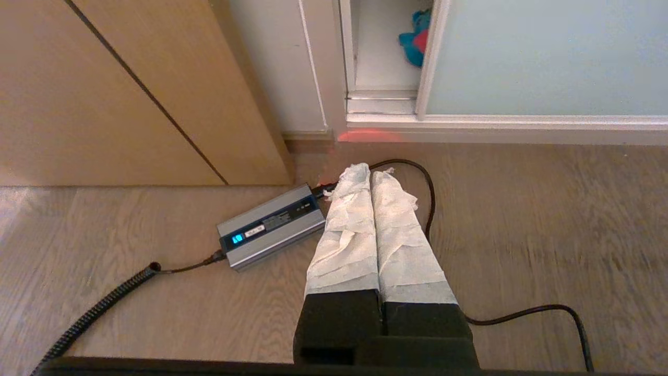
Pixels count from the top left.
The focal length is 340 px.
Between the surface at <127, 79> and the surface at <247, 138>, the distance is 0.202 m.
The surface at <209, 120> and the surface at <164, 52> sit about 0.144 m from each other.
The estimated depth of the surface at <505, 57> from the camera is 0.608 m.
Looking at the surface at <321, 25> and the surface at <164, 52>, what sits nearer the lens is the surface at <164, 52>.
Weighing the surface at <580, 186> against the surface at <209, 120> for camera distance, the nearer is the surface at <209, 120>.
